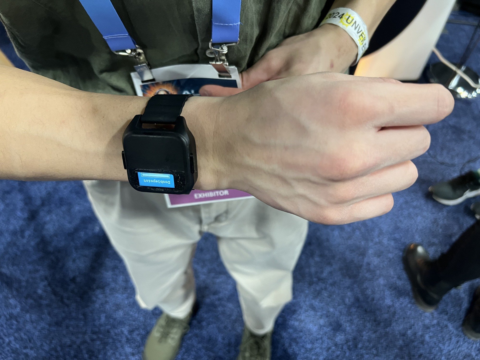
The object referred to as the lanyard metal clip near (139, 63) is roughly four centimetres long.
